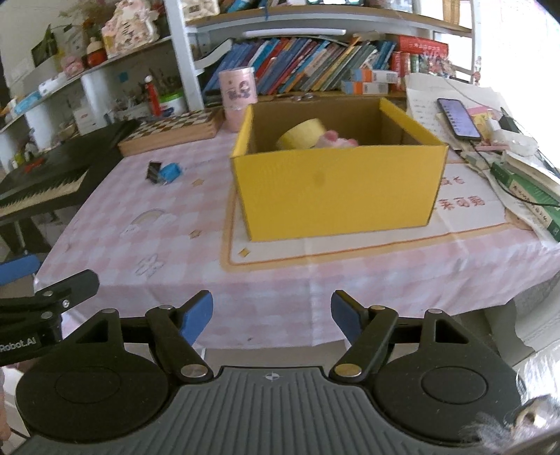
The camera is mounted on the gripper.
From where the camera stands, is the point at (362, 34) or the point at (246, 426) closer? point at (246, 426)
Which is closest to the camera between the point at (342, 151) and the point at (490, 189)? point at (342, 151)
How distant is the point at (246, 426) from the point at (362, 34)? In inches, please. Leave out the unit. 38.7
